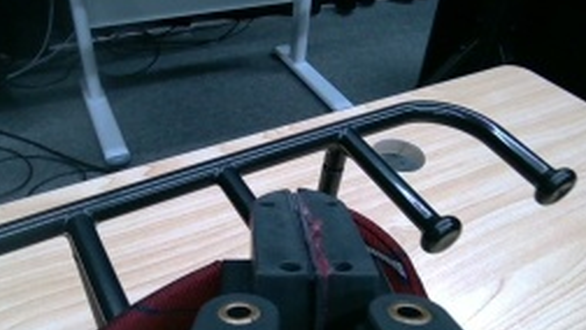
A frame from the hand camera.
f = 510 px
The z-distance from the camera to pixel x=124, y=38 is 191.0 centimetres.
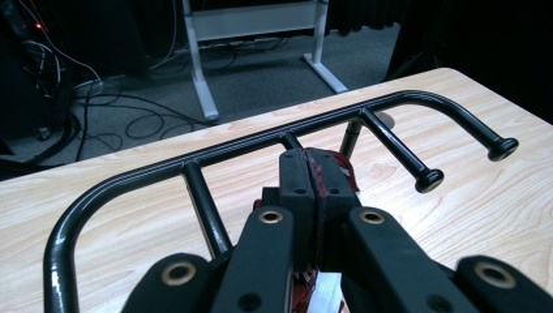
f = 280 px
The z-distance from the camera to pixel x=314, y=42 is 165.6 centimetres.
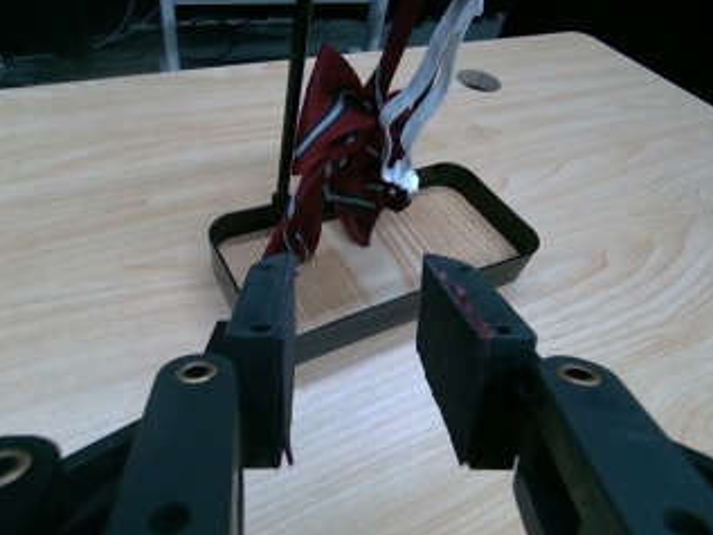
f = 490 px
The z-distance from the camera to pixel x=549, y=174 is 43.7 centimetres.
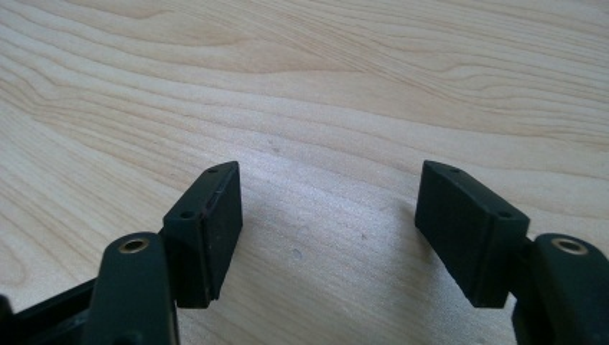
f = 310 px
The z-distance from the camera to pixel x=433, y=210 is 8.4 centimetres.
